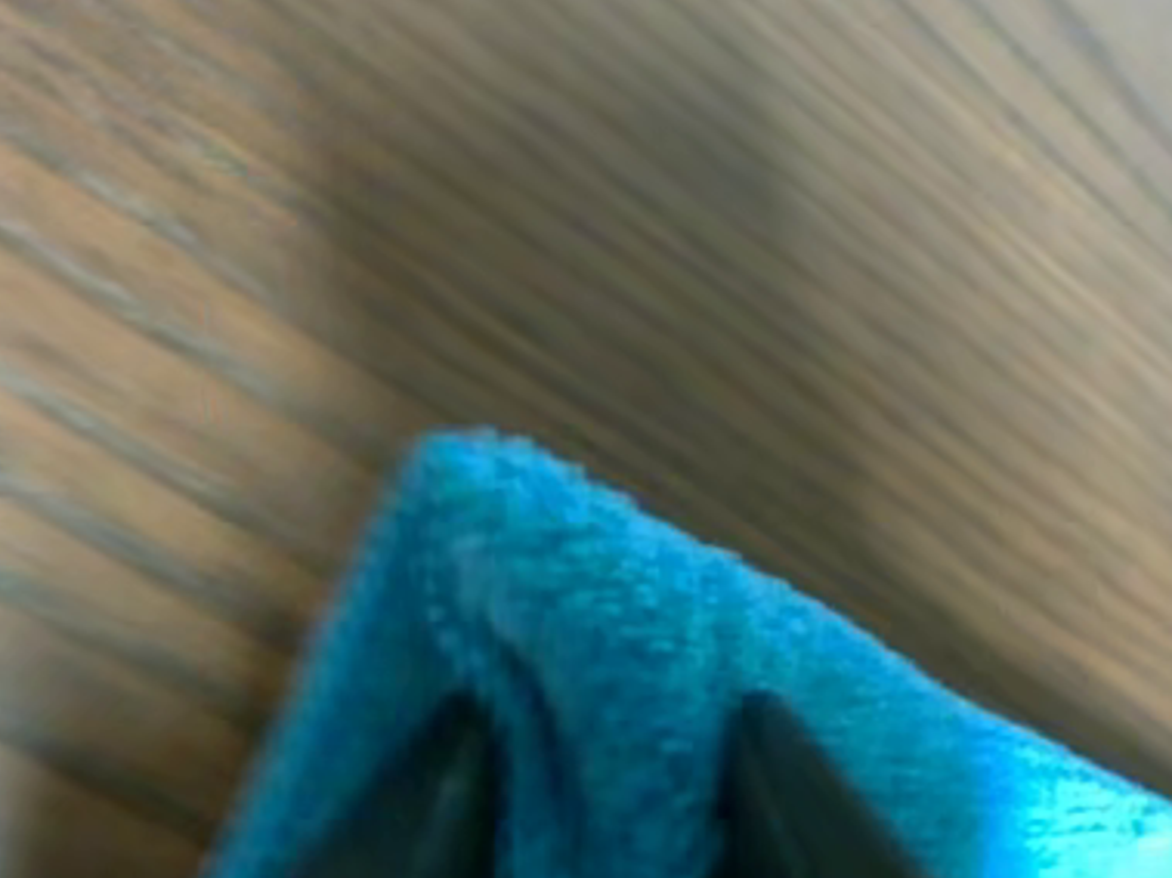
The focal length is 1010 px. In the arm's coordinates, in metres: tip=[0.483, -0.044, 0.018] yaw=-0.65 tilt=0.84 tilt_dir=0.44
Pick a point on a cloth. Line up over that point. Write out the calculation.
Cloth: at (536, 601)
Where the gripper would land: (592, 743)
Gap right in the picture ≈ -0.005 m
Gap up in the picture ≈ 0.013 m
Picture right, in the arm's axes = (cos(yaw), sin(yaw)) = (cos(-0.65), sin(-0.65)) = (0.796, -0.605)
Picture up, in the arm's axes = (-sin(yaw), cos(yaw)) = (0.605, 0.796)
Move = gap right × picture right + gap up × picture up = -0.005 × (0.796, -0.605) + 0.013 × (0.605, 0.796) = (0.004, 0.013) m
New position = tip + move = (0.483, -0.044) + (0.004, 0.013) = (0.487, -0.031) m
Distance to move = √(0.004² + 0.013²) = 0.014 m
Lined up to begin with (within 0.02 m)? 0.014 < 0.02, so yes
